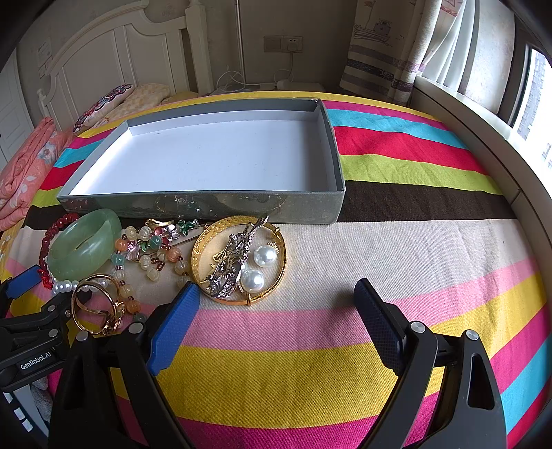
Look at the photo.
Work out how far the bedspread at pixel x=351, y=374 is from the box at pixel x=207, y=203.

134 millimetres

Let me check the distance from the spot at x=254, y=198 to the spot at x=163, y=158.

151 millimetres

closer one? the bedspread at pixel x=351, y=374 / the box at pixel x=207, y=203

the bedspread

Compute the depth of the spot at x=241, y=117 in camera coordinates.

243 millimetres

depth of the spot at x=151, y=253

129 millimetres

Now determine: the spot at x=225, y=350 or the spot at x=138, y=228, which is farther from the camera?

the spot at x=138, y=228

How far from the spot at x=138, y=228 is the spot at x=225, y=350?

118 millimetres

Find the distance between the spot at x=306, y=58 and the camera.

750 millimetres

